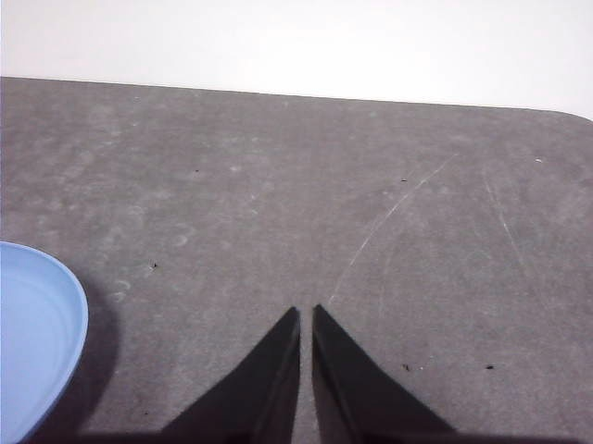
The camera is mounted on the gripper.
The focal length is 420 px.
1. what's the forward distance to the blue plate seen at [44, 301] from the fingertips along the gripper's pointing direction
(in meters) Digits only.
0.124
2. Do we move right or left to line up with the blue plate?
left
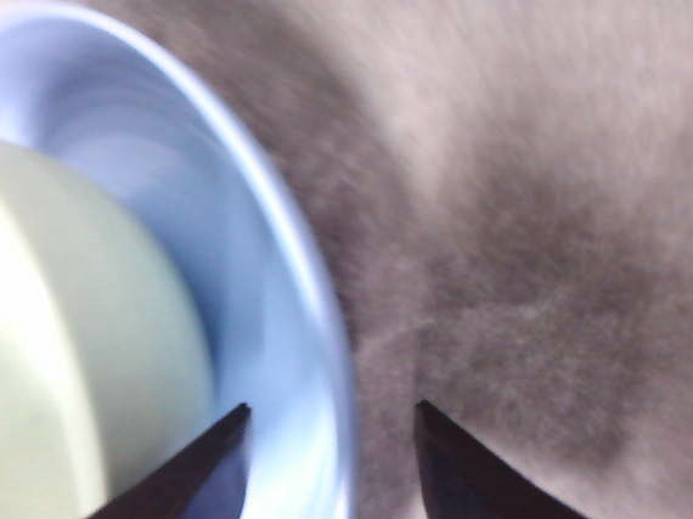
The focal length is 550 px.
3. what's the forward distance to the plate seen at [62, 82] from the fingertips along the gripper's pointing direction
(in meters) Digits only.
0.066
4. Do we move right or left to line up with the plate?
left
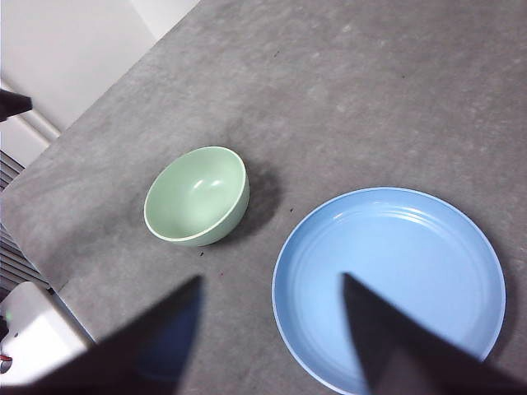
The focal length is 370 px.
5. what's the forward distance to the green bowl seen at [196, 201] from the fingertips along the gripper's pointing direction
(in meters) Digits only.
0.371
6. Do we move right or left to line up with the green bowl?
left
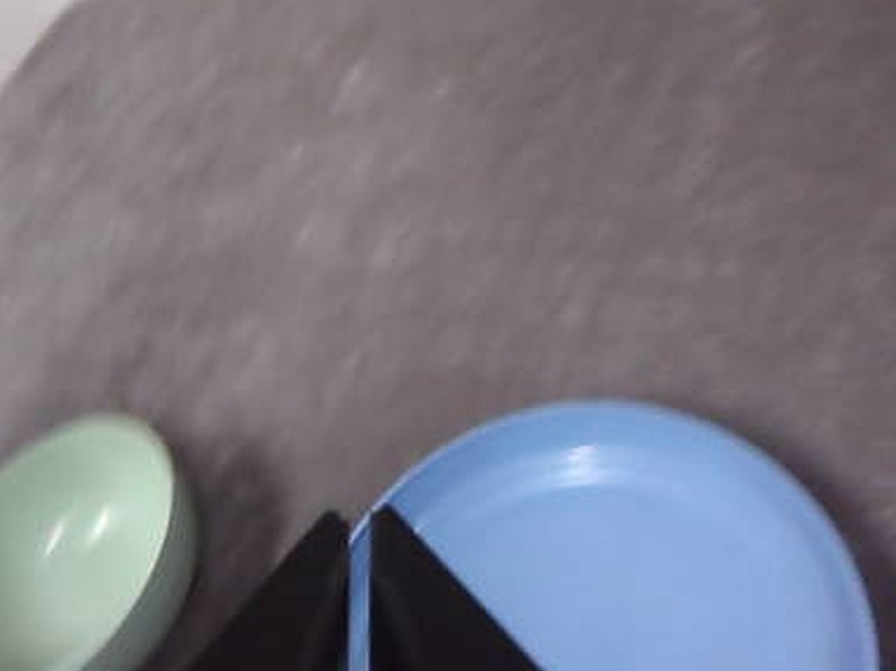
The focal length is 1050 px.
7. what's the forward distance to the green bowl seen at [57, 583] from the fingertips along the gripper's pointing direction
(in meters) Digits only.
0.335
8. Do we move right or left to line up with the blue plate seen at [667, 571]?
right
